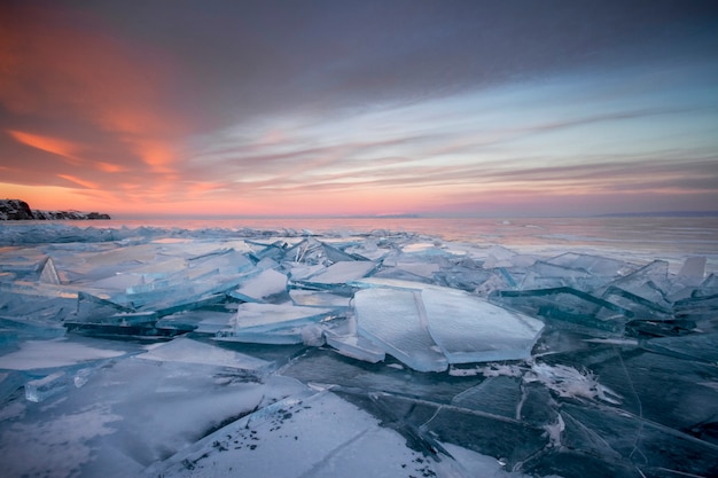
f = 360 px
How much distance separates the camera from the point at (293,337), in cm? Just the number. 216.9
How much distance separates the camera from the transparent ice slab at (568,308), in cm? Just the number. 259.2
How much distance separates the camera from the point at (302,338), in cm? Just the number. 215.9
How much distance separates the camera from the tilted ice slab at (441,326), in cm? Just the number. 216.4
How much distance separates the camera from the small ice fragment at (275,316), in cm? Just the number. 234.0
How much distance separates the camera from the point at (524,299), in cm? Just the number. 283.6
